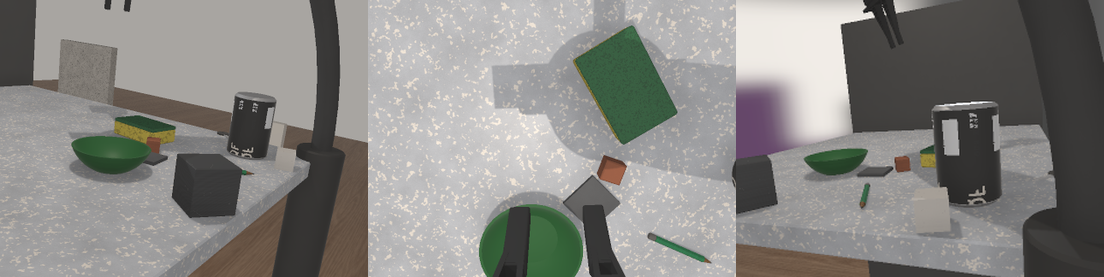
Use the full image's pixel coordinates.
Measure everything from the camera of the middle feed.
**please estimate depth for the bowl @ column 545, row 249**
Roughly 39.1 cm.

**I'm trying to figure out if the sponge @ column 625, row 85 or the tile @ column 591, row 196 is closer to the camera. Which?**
The nearer one is the sponge.

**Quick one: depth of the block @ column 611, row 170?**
I'd say 35.3 cm.

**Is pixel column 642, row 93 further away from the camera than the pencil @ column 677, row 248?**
no

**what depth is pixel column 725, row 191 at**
It's about 38.8 cm away.

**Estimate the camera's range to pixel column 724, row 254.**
Estimated at 40.5 cm.

